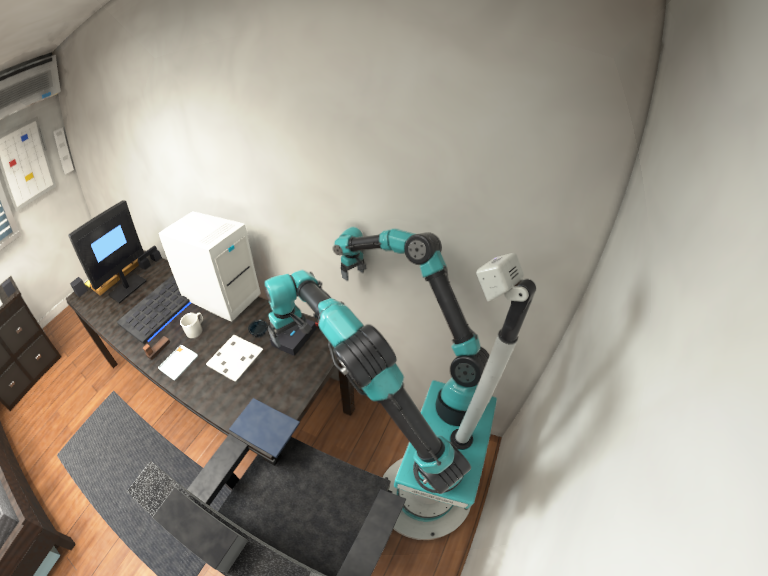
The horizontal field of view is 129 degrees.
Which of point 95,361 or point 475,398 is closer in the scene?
point 475,398

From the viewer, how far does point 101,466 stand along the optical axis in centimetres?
153.1

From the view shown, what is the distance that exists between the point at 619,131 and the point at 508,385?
4.397 ft

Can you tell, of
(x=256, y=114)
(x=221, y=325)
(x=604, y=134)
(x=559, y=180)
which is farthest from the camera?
(x=221, y=325)

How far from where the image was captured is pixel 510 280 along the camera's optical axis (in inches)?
27.67

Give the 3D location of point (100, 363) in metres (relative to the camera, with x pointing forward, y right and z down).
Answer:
(2.208, -2.495, 0.664)

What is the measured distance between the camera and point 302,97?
120.4 centimetres

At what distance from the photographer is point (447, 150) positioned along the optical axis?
112.7 cm

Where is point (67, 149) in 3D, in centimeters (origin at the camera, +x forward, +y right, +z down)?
(223.1, -330.1, -144.5)

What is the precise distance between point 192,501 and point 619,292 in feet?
4.14

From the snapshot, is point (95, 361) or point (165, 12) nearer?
point (165, 12)

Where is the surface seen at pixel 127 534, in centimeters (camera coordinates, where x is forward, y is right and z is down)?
(123.7, -154.3, 148.3)

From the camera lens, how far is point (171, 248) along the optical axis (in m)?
1.54

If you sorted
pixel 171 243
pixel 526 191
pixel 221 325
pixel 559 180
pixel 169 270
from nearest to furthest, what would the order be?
pixel 559 180, pixel 526 191, pixel 171 243, pixel 221 325, pixel 169 270

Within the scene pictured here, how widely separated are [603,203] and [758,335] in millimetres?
861

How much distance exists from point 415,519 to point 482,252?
4.676ft

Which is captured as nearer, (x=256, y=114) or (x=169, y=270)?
(x=256, y=114)

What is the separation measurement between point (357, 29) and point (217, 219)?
1.16 meters

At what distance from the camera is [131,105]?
1588mm

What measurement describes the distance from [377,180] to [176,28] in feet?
4.58

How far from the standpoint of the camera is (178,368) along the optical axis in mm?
1410

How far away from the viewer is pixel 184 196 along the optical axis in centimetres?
186.6

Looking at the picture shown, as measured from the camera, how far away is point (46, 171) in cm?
207.3
